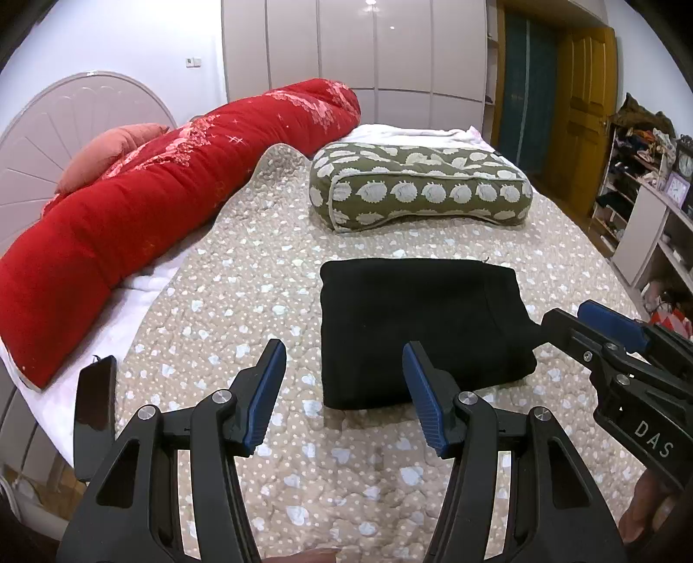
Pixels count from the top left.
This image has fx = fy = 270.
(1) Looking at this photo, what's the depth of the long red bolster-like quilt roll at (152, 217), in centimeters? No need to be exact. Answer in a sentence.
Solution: The depth of the long red bolster-like quilt roll at (152, 217) is 34 centimeters.
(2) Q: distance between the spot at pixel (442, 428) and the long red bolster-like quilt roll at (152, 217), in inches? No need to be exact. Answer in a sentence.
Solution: Between the spot at pixel (442, 428) and the long red bolster-like quilt roll at (152, 217), the distance is 18 inches.
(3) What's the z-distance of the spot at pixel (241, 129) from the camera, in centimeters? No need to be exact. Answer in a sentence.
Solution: Along the camera's viewing axis, the spot at pixel (241, 129) is 49 centimeters out.
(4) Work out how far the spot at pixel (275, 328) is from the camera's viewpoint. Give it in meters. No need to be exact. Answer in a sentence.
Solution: The spot at pixel (275, 328) lies at roughly 0.28 meters from the camera.
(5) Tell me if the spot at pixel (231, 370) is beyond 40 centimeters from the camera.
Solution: no
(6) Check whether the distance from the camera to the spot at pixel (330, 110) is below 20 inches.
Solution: no
